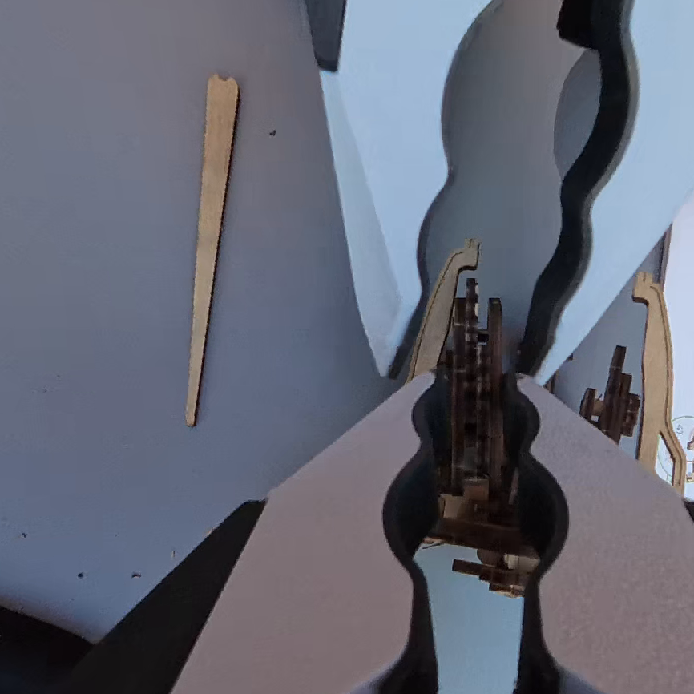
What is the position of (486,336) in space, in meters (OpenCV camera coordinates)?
(0.036, -0.002, 0.160)

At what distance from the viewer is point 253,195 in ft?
0.702

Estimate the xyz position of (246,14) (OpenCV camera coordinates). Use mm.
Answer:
(-26, -100, 225)

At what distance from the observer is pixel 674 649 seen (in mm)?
63

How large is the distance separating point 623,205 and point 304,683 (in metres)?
0.106

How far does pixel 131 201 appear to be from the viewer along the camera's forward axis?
0.696 feet

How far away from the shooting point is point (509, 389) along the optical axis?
0.394ft

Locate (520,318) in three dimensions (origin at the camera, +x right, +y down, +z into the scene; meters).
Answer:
(0.059, -0.009, 0.209)

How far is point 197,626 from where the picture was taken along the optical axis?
3.06 inches

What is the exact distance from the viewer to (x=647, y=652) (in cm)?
6.3

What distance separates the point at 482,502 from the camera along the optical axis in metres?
0.146

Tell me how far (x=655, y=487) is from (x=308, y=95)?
0.174 meters

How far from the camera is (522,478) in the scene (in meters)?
0.103

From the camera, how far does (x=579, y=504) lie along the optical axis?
87mm
